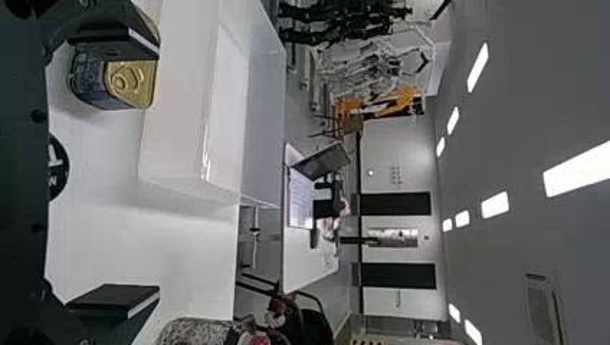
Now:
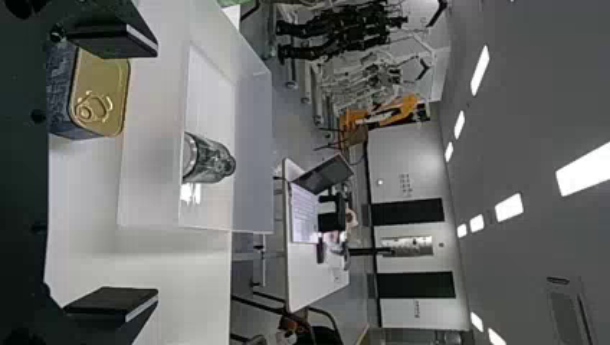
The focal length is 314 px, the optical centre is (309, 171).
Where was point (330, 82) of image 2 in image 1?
[328, 70]
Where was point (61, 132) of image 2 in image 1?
[93, 101]
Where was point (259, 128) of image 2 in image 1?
[271, 110]
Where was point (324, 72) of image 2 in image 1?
[323, 59]
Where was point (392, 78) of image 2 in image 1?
[391, 69]
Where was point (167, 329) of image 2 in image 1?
[179, 302]
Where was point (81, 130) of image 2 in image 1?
[114, 100]
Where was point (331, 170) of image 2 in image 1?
[329, 157]
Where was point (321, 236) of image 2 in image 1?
[315, 222]
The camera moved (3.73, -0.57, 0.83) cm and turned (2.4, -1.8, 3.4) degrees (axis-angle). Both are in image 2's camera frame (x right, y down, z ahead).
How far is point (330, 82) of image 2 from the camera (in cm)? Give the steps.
Match in image 1: (328, 70)
Lens distortion: small
With the camera's turn undone = (328, 70) rotated by (-2.4, 1.8, -3.4) degrees = (332, 83)
Shift in x = 332 − 330 = 2 px, too small to triangulate
Depth by eye ≈ 488.8 cm
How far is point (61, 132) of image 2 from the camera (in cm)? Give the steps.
Match in image 1: (93, 101)
Lens distortion: small
With the camera's turn undone = (93, 101) rotated by (-2.4, 1.8, -3.4) degrees = (106, 128)
Shift in x = 106 − 61 = 45 px
Pixels from centre = 106 − 309 = -203 px
Depth = (focal length × move right − pixels from centre × move ahead) / shift = (314 × 3.73 − (-203) × 0.83) / 45 = (1171.22 − (-168.49)) / 45 = 1339.71 / 45 = 29.8 cm
